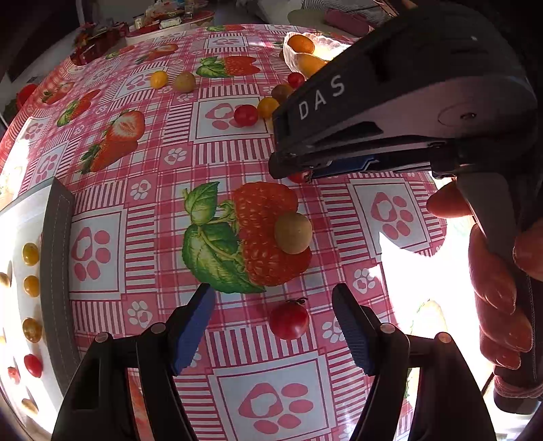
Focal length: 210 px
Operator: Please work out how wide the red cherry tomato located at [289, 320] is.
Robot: About 0.9 inches across.
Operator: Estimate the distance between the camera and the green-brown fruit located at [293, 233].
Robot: Somewhere near 4.9 inches.
